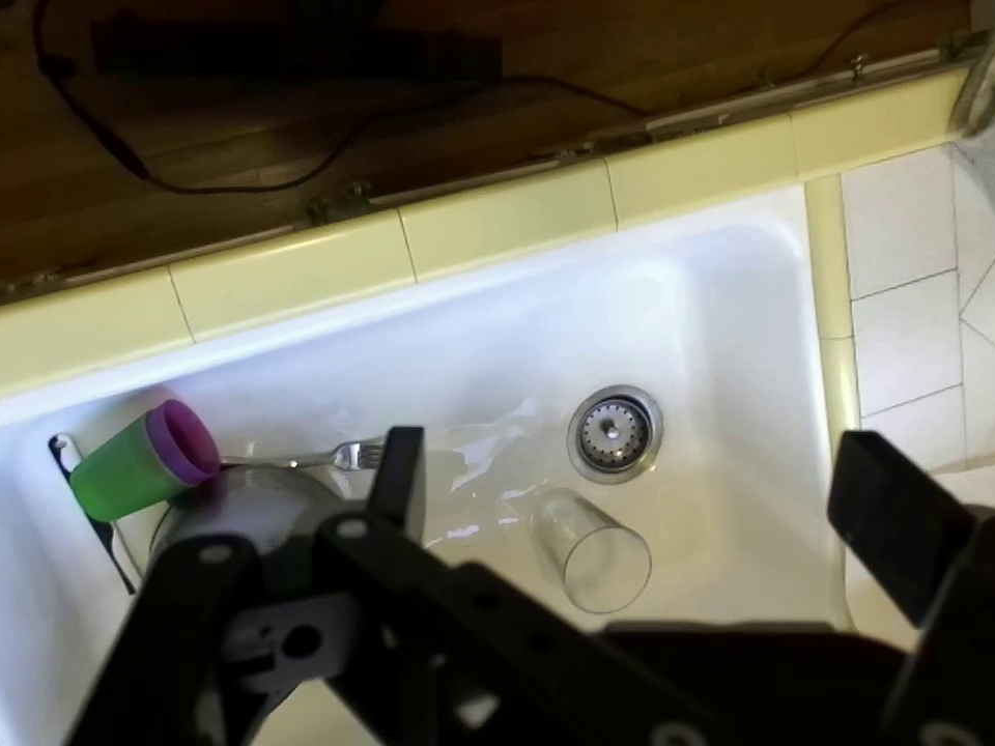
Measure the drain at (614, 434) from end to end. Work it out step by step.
Real span ≈ 10.9 cm
Opposite edges: (614, 386), (614, 483)
Apparent span = 483 - 386 = 97 px
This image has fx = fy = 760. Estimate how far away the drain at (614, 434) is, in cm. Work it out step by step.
Depth = focal length · real span / apparent span = 760 · 10.9 / 97 = 85.4 cm
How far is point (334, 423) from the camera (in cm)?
73.0
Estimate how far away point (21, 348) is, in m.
0.480
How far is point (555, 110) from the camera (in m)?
1.485
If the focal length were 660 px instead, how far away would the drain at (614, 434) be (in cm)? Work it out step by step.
Depth = focal length · real span / apparent span = 660 · 10.9 / 97 = 74.2 cm
